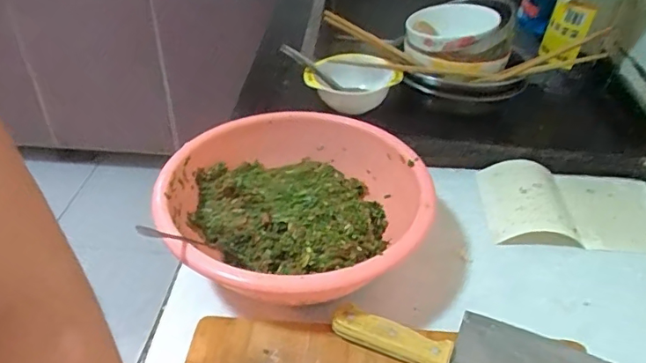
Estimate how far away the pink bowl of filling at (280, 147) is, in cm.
60.1
